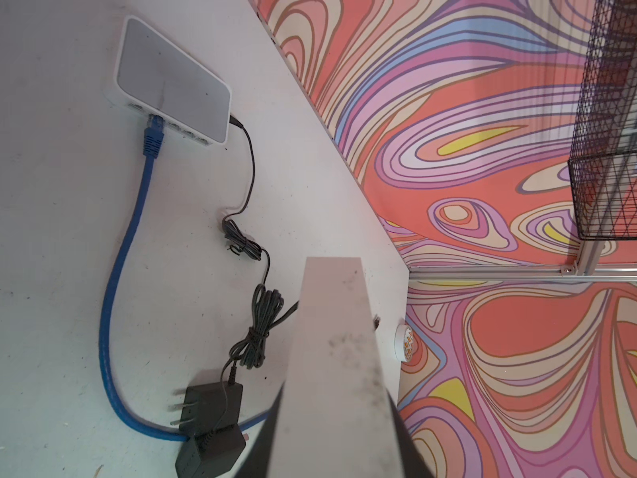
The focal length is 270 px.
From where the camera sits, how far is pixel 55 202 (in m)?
0.201

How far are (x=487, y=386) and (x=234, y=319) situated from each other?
68.8 centimetres

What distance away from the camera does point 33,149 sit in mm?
193

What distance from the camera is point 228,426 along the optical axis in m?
0.273

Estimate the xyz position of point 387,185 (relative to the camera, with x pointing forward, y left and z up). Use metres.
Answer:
(0.637, -0.169, 0.120)

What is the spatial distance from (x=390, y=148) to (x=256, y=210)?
33.7 cm

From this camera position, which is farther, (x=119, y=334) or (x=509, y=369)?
(x=509, y=369)

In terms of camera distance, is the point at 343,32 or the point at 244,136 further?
the point at 343,32

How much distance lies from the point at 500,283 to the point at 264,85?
0.806m

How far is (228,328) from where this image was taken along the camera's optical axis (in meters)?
0.308

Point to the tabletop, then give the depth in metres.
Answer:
(29, 248), 0.190 metres

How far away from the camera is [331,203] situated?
0.504m

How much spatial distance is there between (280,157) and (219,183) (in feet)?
0.382

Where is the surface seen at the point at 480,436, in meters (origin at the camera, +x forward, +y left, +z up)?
(0.628, -0.390, -0.442)

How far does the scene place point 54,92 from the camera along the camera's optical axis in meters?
0.204

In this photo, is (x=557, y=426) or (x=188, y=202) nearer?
(x=188, y=202)

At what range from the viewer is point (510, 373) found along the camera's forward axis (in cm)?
65.6

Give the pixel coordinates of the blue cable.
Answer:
(112,298)

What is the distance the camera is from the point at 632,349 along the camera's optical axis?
56.3 centimetres
